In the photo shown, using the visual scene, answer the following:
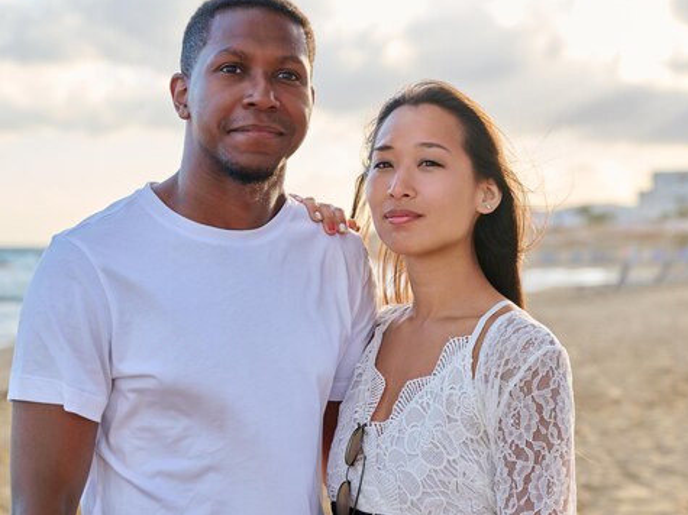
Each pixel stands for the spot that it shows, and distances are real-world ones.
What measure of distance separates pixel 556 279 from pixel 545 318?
56.9 ft

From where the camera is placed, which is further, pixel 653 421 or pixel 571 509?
pixel 653 421

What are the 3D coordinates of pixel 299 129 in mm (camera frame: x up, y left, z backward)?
(354, 124, -2596)

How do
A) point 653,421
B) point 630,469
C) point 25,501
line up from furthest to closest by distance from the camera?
point 653,421
point 630,469
point 25,501

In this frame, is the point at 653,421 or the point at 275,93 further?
the point at 653,421

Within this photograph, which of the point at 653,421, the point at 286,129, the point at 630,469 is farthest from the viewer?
the point at 653,421

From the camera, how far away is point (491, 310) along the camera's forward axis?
2487 millimetres

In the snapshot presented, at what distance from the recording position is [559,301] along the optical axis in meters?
24.8

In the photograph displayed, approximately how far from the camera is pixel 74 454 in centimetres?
219

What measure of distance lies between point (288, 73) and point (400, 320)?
0.80 m

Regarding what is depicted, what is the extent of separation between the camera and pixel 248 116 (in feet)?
8.10

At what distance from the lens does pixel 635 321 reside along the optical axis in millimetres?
18056

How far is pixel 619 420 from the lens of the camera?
29.1 feet

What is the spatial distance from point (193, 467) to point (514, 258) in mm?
1114

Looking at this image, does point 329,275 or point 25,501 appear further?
point 329,275

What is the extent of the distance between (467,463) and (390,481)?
215 mm

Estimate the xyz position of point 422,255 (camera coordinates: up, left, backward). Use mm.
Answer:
(6, -221, -2665)

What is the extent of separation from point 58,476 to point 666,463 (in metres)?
6.11

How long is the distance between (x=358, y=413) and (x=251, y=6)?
1.14 metres

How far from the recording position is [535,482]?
7.19ft

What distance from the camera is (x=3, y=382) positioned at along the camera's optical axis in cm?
1259

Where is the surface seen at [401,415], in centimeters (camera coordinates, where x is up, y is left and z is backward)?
(-41, -15, -242)

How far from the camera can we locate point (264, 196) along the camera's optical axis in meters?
2.58
